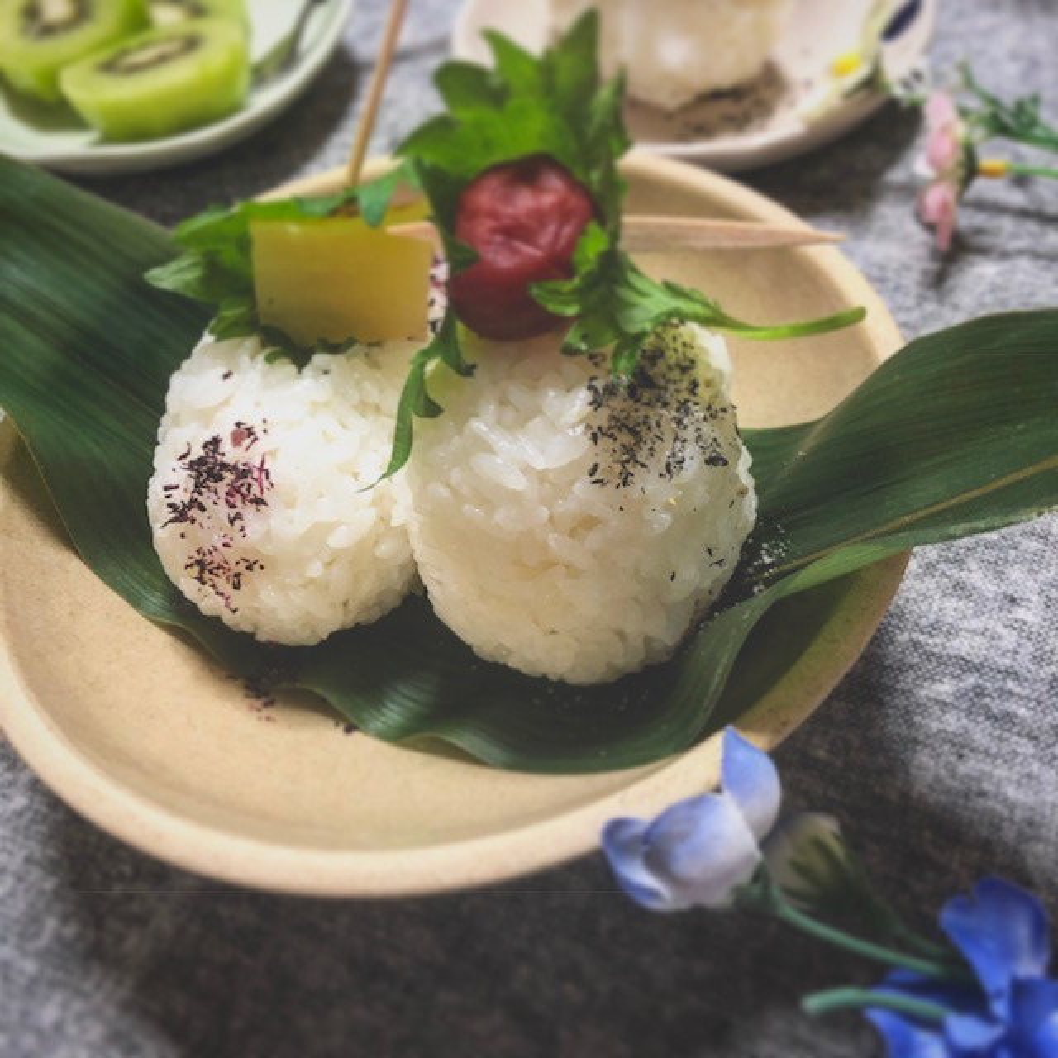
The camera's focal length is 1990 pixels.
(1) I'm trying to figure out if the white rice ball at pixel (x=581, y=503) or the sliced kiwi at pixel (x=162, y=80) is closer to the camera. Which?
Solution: The white rice ball.
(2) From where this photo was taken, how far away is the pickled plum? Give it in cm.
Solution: Approximately 26.5 centimeters.
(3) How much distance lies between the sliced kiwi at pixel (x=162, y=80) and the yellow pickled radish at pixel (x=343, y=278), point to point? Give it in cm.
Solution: Approximately 15.1 centimeters.
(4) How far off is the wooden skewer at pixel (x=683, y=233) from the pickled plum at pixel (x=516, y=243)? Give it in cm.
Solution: Approximately 3.6 centimeters.
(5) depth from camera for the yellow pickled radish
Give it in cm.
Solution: Approximately 29.3 centimeters.
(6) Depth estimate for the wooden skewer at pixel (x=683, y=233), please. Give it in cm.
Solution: Approximately 29.1 centimeters.
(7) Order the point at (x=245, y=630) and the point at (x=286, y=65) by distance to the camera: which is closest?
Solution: The point at (x=245, y=630).
